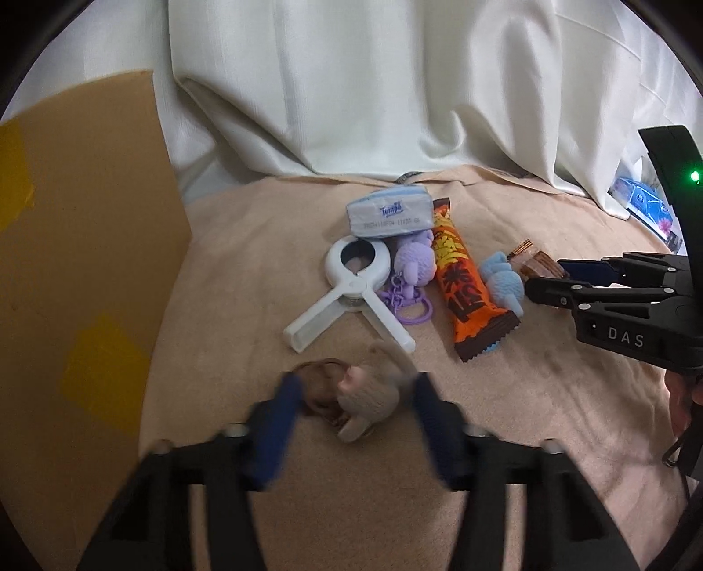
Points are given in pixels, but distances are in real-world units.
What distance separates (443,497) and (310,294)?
5.07 inches

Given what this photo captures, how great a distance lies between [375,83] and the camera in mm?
209

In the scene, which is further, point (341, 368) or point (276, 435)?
point (341, 368)

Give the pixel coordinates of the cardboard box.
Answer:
(88, 264)

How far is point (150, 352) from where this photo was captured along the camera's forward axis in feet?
0.423

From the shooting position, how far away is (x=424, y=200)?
143mm

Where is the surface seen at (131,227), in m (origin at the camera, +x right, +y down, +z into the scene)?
(-0.129, -0.045, 0.111)

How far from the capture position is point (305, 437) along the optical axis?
108 millimetres

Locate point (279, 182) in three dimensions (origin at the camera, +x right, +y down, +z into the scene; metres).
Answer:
(-0.080, -0.131, 0.255)

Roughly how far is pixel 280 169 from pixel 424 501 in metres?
0.295

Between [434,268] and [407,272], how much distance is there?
0.056 ft

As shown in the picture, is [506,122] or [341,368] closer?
[341,368]

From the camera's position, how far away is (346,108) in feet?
0.721

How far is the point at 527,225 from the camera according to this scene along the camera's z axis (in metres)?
0.214

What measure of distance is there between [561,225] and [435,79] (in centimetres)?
21.3

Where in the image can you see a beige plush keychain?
(369, 398)

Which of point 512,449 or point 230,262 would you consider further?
point 230,262

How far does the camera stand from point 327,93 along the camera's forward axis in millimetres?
199

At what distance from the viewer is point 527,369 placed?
126mm
